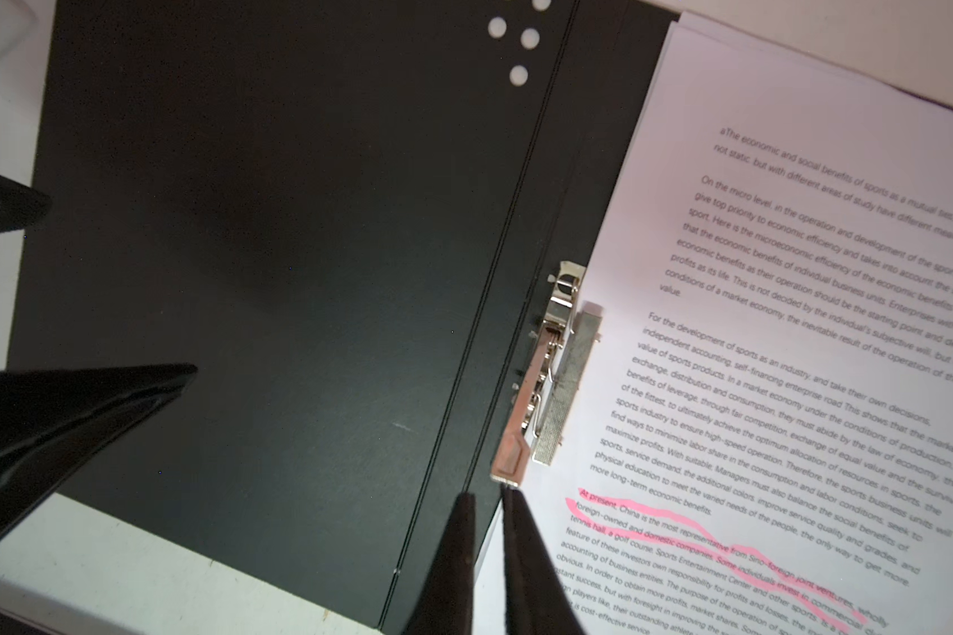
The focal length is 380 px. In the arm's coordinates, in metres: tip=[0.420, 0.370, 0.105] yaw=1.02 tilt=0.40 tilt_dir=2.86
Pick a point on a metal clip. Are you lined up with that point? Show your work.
Metal clip: pixel (544, 375)
Where the gripper would land: (502, 390)
Error right in the picture ~ 0.019 m
Error up in the picture ~ 0.008 m
Picture right, in the arm's axes = (cos(yaw), sin(yaw)) = (cos(1.02), sin(1.02)) = (0.523, 0.852)
Picture up, in the arm's axes = (-sin(yaw), cos(yaw)) = (-0.852, 0.523)
Move = error right * picture right + error up * picture up = 0.019 * (0.523, 0.852) + 0.008 * (-0.852, 0.523) = (0.003, 0.020) m
Goal = tip + move = (0.420, 0.370) + (0.003, 0.020) = (0.423, 0.390) m
Length of the move = sqrt(0.003**2 + 0.020**2) = 0.02022 m
Lined up (within 0.02 m)? 0.02022 >= 0.02, so no
